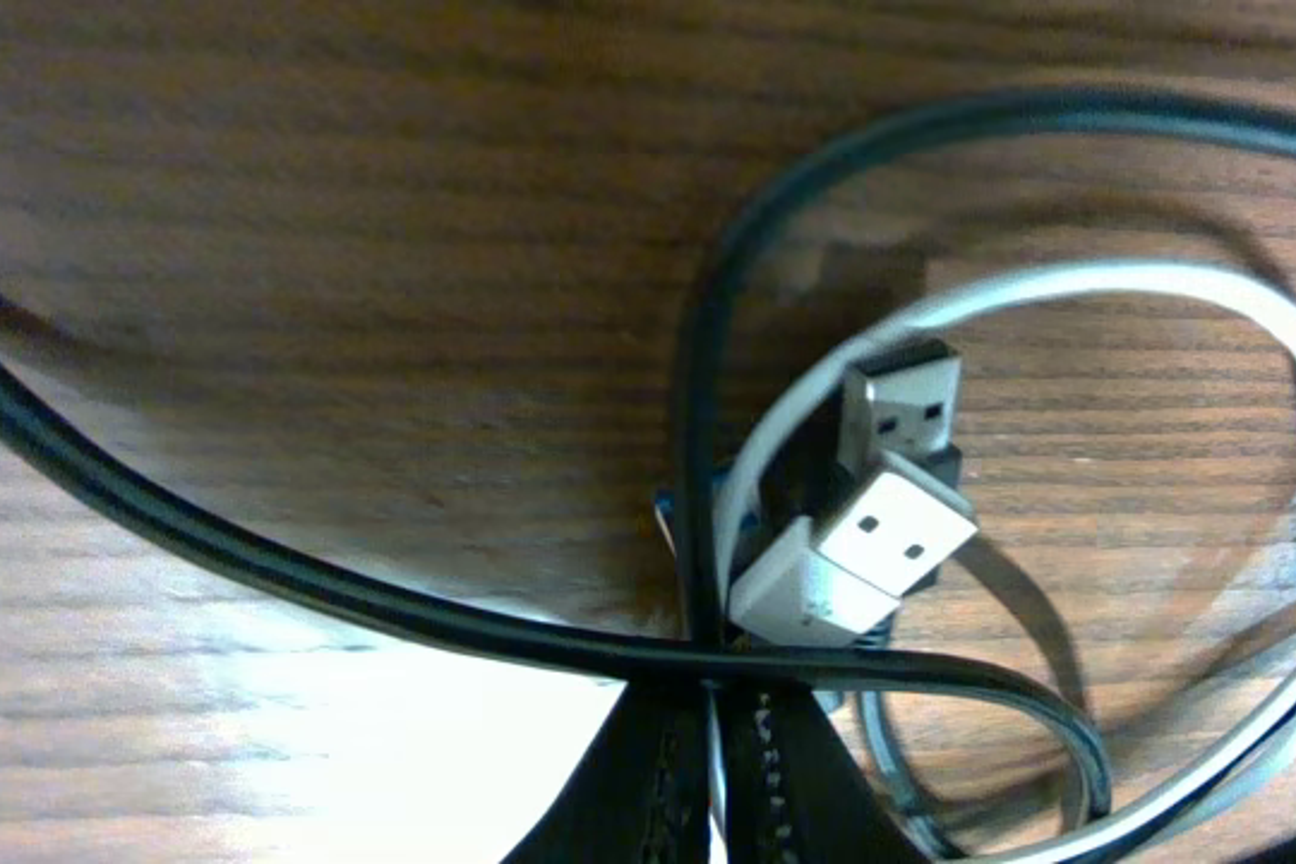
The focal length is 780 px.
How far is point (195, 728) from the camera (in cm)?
9.1
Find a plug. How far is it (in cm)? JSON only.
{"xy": [901, 382], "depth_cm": 8.1}
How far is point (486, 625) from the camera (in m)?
0.085
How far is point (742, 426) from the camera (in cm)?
8.8
